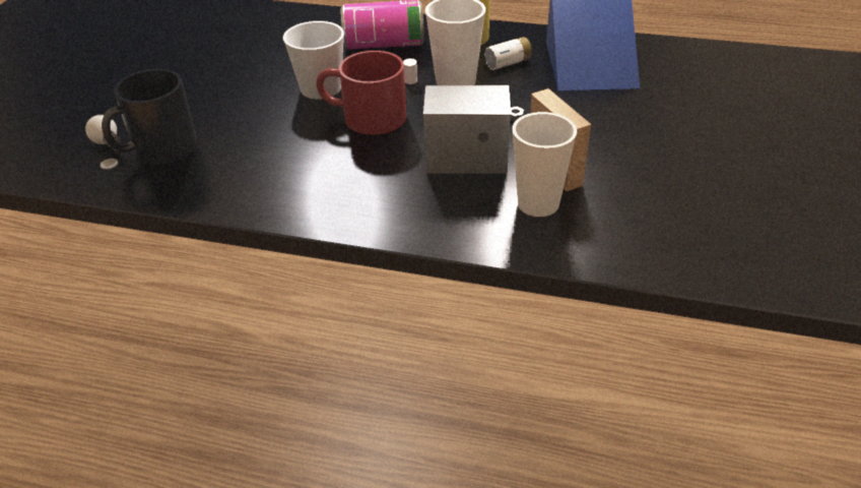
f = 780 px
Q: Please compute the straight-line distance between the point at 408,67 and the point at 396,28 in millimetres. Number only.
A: 94
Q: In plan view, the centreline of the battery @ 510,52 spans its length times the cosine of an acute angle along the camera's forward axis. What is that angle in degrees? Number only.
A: 63
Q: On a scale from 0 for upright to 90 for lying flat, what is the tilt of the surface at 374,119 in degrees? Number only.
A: 0
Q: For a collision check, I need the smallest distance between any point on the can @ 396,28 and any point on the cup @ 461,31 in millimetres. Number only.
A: 69
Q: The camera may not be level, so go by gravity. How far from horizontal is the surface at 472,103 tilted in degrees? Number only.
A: 0
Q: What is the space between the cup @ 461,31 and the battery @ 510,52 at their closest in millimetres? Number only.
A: 30
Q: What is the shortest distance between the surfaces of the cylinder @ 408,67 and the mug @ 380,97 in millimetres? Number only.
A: 54
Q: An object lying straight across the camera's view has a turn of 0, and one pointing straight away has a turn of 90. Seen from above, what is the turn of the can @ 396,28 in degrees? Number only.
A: 4
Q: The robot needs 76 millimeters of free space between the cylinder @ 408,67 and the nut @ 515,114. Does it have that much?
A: Yes.
